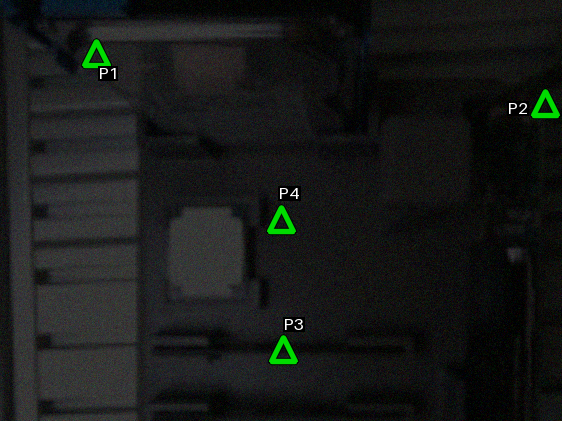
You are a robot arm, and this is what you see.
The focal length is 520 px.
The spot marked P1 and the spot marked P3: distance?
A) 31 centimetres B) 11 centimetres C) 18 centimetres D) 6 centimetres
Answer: C
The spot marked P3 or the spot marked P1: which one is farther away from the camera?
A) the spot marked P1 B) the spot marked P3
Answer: B
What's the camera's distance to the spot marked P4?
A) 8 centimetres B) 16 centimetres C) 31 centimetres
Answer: C
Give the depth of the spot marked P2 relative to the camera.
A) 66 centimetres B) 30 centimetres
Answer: B
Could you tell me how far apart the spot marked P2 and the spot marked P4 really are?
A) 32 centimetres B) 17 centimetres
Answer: B
